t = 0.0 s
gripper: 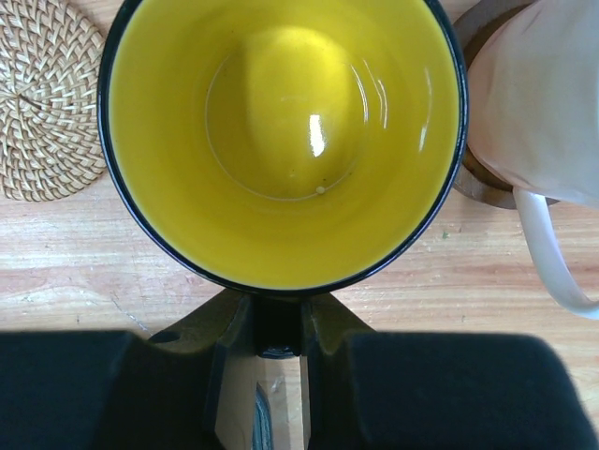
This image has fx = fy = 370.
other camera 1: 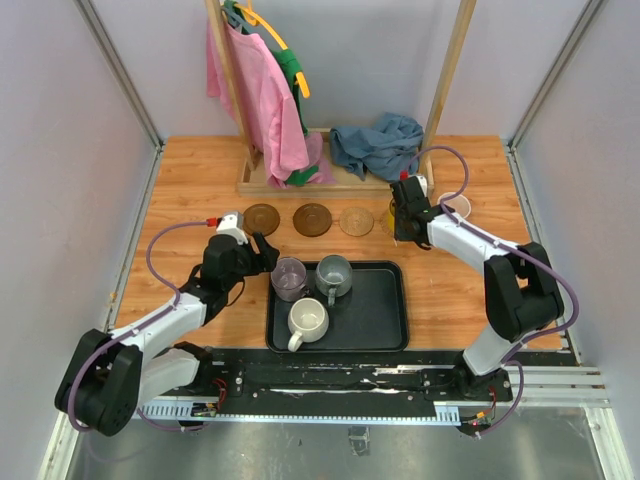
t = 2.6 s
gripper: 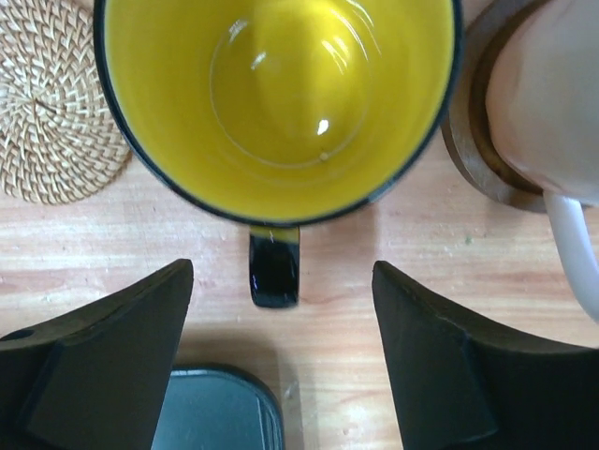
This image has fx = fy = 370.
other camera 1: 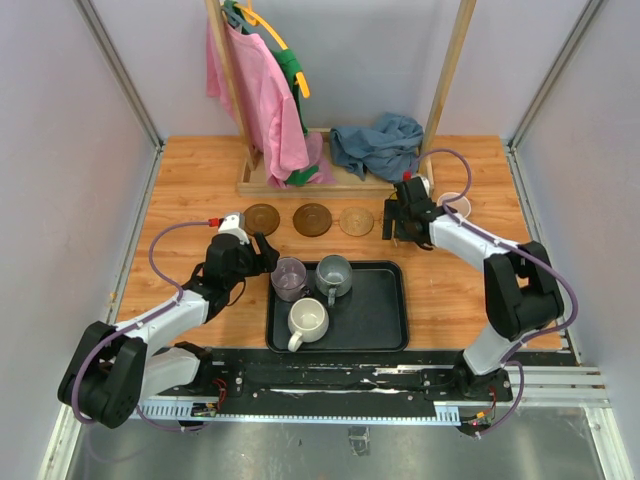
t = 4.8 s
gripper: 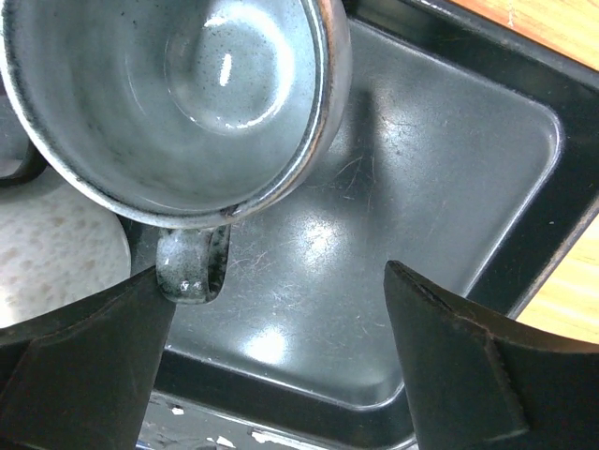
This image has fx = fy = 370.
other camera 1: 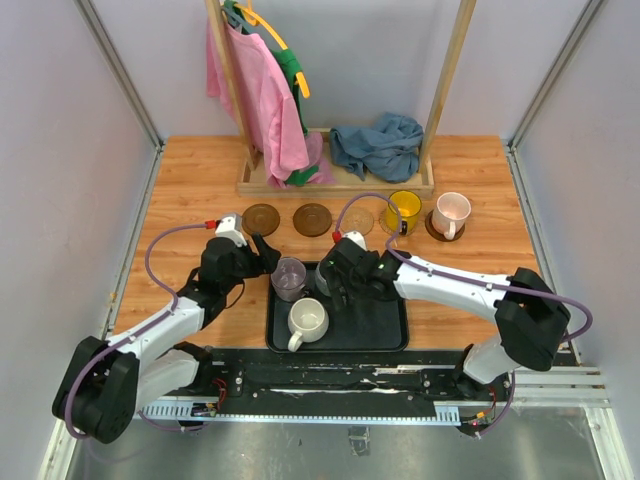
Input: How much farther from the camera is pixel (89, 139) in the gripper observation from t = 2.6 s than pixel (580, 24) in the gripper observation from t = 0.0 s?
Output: 75 mm.
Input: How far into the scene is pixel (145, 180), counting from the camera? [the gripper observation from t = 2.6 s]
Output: 187 mm.
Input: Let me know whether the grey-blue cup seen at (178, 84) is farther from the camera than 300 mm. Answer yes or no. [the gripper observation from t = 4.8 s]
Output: No.
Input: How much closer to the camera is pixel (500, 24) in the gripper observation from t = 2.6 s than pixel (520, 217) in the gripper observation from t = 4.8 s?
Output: 29 mm.
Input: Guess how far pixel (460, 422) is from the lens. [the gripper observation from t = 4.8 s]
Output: 82 mm.
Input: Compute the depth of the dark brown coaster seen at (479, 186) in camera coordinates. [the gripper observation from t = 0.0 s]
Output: 190 mm.
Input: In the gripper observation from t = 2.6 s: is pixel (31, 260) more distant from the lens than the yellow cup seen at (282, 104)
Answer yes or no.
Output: Yes.
